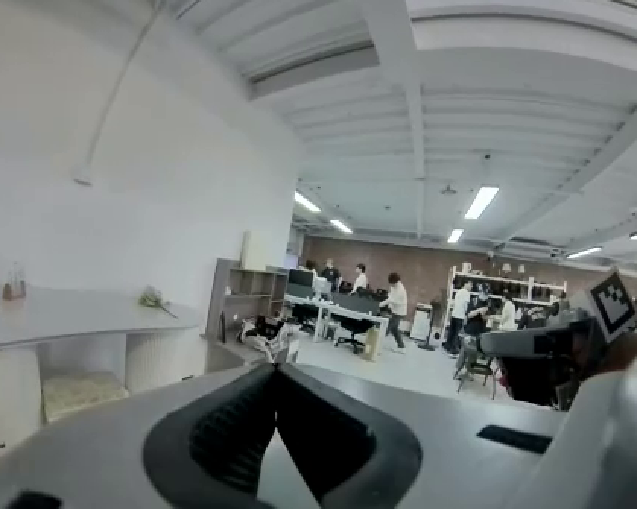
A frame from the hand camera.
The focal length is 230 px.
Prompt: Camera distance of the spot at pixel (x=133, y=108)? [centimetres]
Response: About 91cm from the camera.

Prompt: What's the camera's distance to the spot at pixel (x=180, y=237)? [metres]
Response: That's 1.35m.

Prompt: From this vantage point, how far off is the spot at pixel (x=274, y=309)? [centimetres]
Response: 234cm or so.

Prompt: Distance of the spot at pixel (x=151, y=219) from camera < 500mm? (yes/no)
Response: no

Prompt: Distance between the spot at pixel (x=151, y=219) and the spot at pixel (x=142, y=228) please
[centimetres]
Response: I'd say 8cm.

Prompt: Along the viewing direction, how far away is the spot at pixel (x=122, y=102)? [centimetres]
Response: It's roughly 84cm from the lens.

